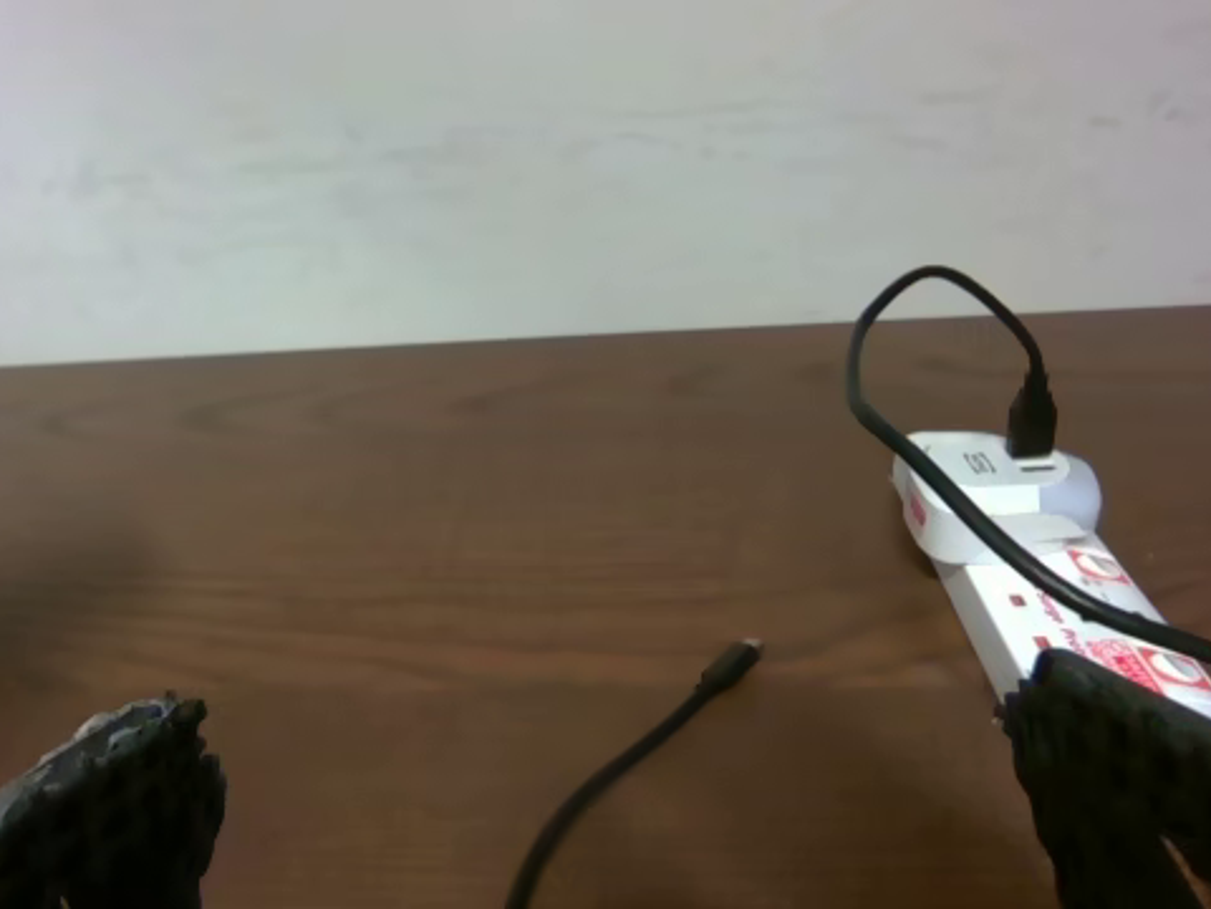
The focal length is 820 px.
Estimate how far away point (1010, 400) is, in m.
0.479
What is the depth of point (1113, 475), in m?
0.407
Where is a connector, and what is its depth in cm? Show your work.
Position in the image: (1033, 412)
Endpoints: (1031, 372), (1031, 455)
Size in the image = 455 - 372 = 83 px
Physical size: about 3.3 cm
Distance from the camera = focal length * physical size / size in the image = 820 * 3.3 / 83 = 32.6 cm
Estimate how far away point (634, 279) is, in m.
0.593
